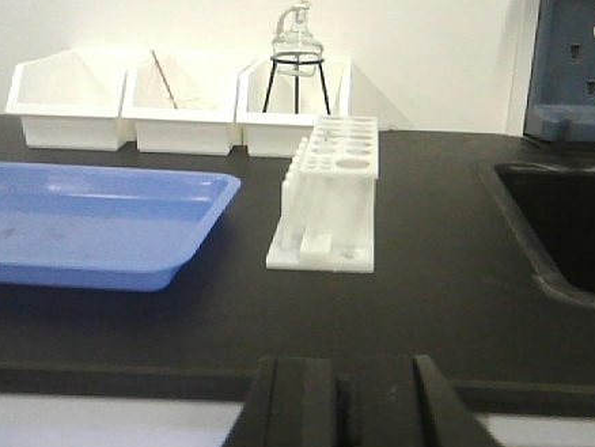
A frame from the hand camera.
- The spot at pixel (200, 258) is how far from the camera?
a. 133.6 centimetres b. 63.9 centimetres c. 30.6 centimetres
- b
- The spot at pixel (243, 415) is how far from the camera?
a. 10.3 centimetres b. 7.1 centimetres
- a
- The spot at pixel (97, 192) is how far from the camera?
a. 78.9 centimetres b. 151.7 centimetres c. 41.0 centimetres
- a
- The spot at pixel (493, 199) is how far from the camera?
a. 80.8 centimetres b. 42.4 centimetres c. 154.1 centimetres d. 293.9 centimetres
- a
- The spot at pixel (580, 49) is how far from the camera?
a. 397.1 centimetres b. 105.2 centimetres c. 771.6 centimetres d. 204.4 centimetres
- b
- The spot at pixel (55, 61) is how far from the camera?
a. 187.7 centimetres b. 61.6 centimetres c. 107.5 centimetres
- c
